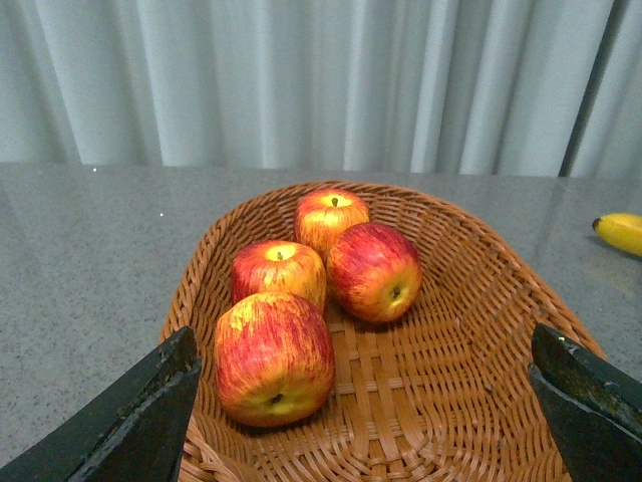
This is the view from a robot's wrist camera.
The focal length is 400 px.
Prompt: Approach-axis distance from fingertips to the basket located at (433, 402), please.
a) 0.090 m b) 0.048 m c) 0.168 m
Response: a

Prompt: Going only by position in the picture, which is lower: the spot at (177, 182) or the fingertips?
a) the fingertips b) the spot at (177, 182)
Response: a

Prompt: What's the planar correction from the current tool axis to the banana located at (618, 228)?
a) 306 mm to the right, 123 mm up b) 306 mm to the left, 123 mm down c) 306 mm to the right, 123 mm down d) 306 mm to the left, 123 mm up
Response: c

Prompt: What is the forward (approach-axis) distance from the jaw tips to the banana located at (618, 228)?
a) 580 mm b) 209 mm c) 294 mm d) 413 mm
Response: c

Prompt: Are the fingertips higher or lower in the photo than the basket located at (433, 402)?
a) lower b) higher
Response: b

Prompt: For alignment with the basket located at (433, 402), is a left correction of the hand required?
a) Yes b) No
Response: b

